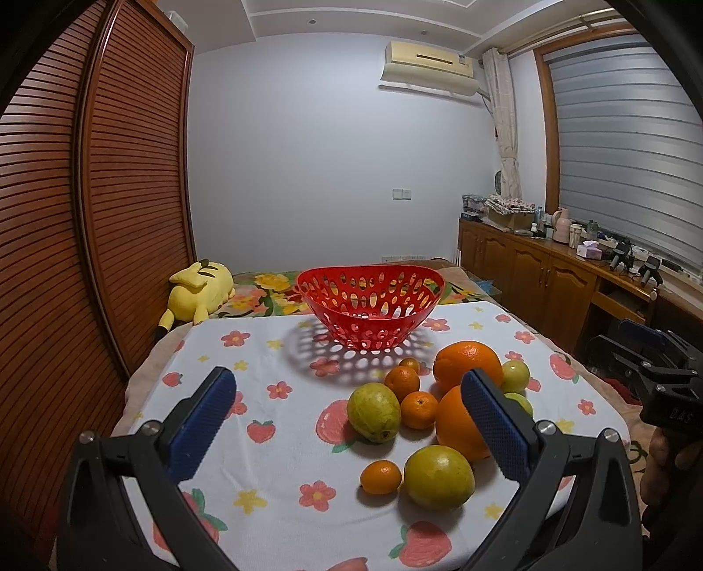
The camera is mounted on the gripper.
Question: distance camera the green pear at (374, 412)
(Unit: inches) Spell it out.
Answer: Ten inches

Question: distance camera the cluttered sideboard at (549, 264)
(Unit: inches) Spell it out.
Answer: Fifty inches

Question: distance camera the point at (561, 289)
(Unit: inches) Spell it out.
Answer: Forty-seven inches

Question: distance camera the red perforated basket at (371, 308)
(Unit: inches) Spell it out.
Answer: Twenty-one inches

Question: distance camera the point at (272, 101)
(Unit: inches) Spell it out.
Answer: Sixty-eight inches

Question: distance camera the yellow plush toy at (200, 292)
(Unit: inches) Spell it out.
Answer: Thirty-seven inches

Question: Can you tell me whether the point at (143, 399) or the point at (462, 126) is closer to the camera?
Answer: The point at (143, 399)

